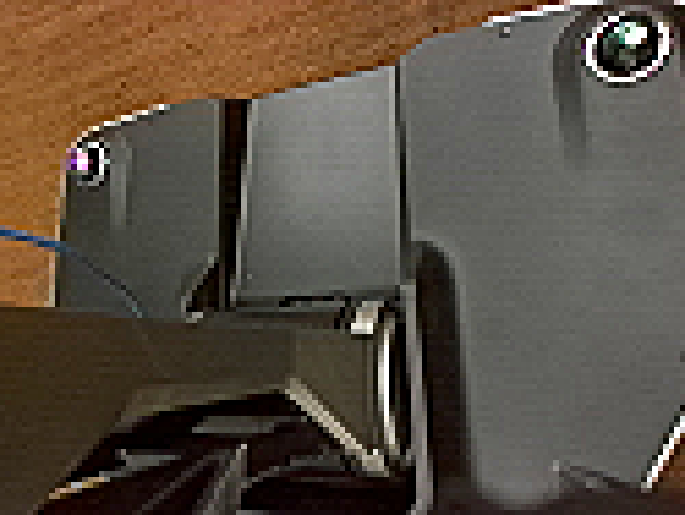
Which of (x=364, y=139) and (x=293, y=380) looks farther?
(x=364, y=139)

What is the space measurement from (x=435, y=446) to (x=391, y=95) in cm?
32.4

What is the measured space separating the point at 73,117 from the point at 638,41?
86.7 centimetres

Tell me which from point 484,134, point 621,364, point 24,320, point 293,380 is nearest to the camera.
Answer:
point 24,320

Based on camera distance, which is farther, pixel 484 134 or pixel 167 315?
pixel 167 315

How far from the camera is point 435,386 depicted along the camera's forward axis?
1.272 feet

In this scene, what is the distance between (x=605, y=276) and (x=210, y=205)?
35.5cm

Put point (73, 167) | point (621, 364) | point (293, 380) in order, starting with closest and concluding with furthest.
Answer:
point (293, 380) → point (621, 364) → point (73, 167)

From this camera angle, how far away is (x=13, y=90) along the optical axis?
960 millimetres

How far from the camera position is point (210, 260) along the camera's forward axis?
484 millimetres

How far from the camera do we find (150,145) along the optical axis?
1.765 ft

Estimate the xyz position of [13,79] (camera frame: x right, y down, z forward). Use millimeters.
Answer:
(-655, -356, 961)

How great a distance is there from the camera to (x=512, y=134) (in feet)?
1.344

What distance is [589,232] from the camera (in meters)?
0.387

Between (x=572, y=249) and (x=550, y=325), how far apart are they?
0.202 ft

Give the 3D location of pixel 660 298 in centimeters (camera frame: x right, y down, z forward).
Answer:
(22.9, 3.0, 36.7)

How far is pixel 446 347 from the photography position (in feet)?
1.283

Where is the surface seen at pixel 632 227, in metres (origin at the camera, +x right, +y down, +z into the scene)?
(0.216, -0.023, 0.379)

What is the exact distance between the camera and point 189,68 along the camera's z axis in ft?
2.765

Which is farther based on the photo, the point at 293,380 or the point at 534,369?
the point at 534,369

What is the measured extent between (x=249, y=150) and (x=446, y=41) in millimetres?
224

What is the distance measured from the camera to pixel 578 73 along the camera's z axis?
39.7cm

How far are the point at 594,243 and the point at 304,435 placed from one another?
0.261 meters
